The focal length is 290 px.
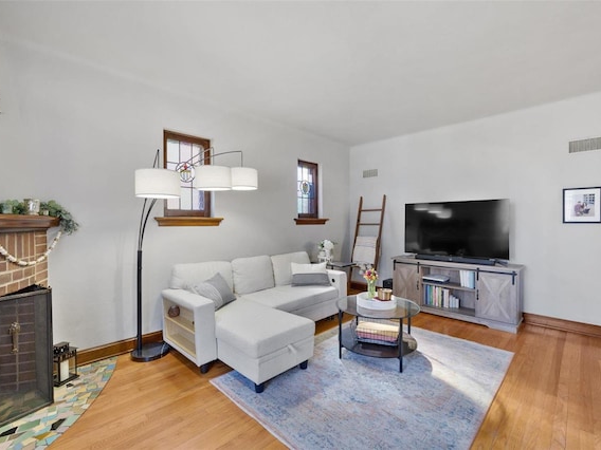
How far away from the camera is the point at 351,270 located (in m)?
5.50

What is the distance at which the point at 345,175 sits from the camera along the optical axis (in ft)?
18.5

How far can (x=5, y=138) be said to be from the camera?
2342 millimetres

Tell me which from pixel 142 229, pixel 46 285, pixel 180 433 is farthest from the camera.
pixel 142 229

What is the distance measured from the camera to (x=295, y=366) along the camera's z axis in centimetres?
258

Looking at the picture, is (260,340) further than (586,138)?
No

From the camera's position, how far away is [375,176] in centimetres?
534

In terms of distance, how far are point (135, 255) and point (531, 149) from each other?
16.0ft

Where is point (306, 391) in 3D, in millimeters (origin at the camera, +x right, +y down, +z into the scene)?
(48, 1305, 2298)

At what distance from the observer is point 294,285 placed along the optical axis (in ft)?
12.4

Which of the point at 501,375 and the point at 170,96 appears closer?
the point at 501,375

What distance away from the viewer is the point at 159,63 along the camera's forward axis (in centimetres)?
271

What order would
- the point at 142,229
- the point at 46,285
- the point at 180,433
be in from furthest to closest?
the point at 142,229 → the point at 46,285 → the point at 180,433

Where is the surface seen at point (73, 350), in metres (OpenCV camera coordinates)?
(-1.88, 1.04, 2.48)

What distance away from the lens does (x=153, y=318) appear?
3.16 meters

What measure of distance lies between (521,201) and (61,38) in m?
5.14

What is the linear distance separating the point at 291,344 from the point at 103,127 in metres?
2.66

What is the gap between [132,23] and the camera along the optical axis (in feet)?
7.10

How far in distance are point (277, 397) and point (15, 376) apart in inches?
71.0

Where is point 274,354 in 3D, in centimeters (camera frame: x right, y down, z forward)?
(-20, 103, 233)

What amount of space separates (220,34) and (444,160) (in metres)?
3.63

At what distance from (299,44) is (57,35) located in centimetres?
189

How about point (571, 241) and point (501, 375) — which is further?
point (571, 241)
